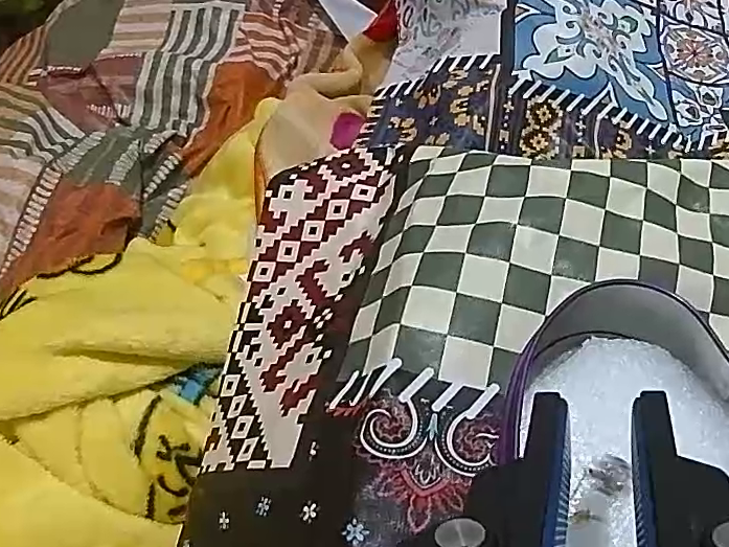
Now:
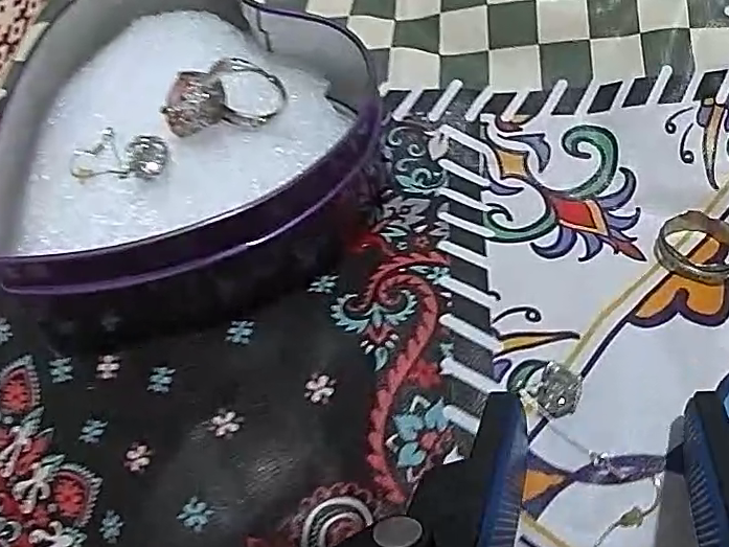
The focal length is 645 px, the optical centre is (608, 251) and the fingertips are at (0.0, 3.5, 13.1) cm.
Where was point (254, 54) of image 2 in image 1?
[711, 400]
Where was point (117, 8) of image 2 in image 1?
[578, 323]
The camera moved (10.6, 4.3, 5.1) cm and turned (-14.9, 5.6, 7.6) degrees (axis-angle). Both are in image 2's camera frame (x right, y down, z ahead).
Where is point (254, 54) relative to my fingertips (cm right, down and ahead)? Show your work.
Match in image 1: (711, 400)
Lens distortion: too large to triangulate
Depth ≈ 13.5 cm
Right of the camera ≈ -8.6 cm
Down from the camera ≈ -4.8 cm
Offset = (right, down, depth) - fingertips = (-8.6, -4.8, 13.5) - (0.0, 3.5, 13.1) = (-8.6, -8.3, 0.4) cm
Between the fingers? no
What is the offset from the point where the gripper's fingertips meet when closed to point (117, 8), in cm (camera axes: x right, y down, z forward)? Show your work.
Match in image 1: (578, 323)
Lens distortion: too large to triangulate
Depth ≈ 12.6 cm
Right of the camera ≈ -13.1 cm
Down from the camera ≈ -6.5 cm
Offset = (right, down, depth) - fingertips = (-13.1, -6.5, 12.6) - (0.0, 3.5, 13.1) = (-13.1, -10.0, -0.5) cm
Between the fingers? no
